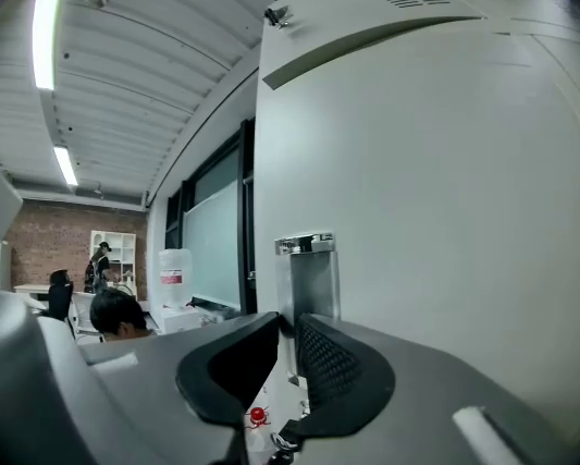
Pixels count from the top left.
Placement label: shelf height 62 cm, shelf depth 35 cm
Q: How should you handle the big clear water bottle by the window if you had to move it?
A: Support its base and keep it upright
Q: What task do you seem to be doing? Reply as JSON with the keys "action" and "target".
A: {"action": "reach for or operate", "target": "metal handle on the pale panel"}
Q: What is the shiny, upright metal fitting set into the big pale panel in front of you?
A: A metal handle or latch
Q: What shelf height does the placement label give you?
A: The label gives a shelf height of 62 cm.
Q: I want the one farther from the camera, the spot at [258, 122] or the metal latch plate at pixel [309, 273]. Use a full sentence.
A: Of the spot at [258, 122] and the metal latch plate at pixel [309, 273], the one with the larger depth is the spot at [258, 122].
